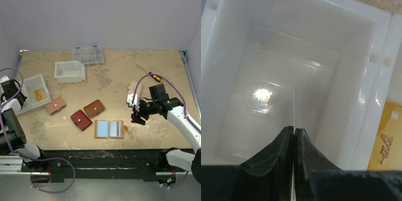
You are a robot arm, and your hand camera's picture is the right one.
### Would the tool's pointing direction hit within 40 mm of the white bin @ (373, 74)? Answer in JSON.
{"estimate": false}

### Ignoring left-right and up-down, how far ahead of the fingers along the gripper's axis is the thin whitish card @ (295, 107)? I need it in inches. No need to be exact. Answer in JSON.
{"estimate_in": 2}

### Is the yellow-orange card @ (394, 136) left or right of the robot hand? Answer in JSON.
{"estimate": "right"}

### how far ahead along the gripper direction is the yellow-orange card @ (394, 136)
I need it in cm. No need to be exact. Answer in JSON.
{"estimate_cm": 3}

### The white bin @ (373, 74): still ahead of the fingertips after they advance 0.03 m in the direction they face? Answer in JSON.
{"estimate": false}

